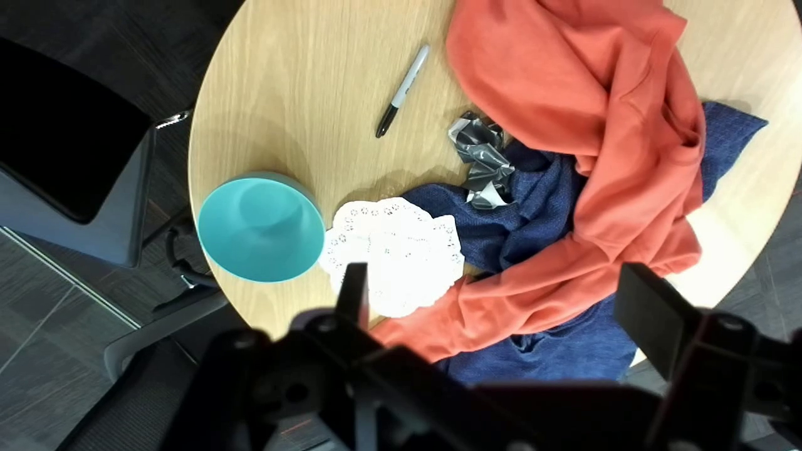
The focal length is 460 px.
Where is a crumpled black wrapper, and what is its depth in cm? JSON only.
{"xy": [482, 160], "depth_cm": 62.0}
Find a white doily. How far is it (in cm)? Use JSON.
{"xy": [401, 257], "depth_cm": 70.2}
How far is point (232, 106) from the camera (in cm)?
58.3
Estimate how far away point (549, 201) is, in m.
0.66
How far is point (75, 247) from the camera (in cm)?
93.8
